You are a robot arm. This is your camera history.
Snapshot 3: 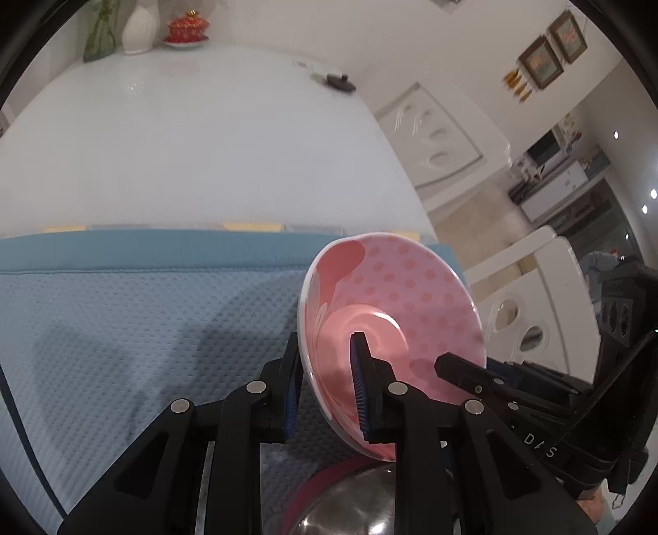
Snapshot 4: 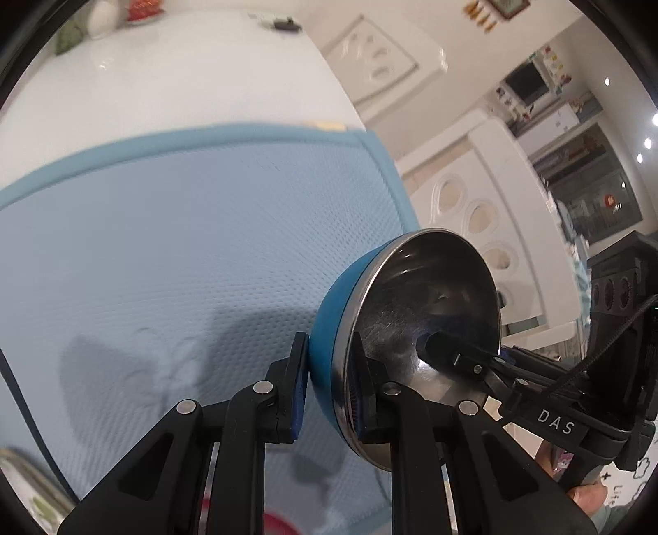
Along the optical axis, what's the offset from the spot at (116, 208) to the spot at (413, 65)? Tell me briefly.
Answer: The spot at (413, 65) sits 18.7 centimeters further back.
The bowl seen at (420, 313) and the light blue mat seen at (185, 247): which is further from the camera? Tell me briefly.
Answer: That's the light blue mat.
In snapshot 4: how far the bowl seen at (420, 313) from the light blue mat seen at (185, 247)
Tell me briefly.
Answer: It comes to 19.1 centimeters.
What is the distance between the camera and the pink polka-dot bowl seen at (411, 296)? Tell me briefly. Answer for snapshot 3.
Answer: I'd say 18.8 centimeters.
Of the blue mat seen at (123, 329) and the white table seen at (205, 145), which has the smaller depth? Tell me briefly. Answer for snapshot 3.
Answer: The blue mat is the nearer one.
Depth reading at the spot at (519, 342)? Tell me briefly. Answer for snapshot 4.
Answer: About 28.5 centimeters from the camera.
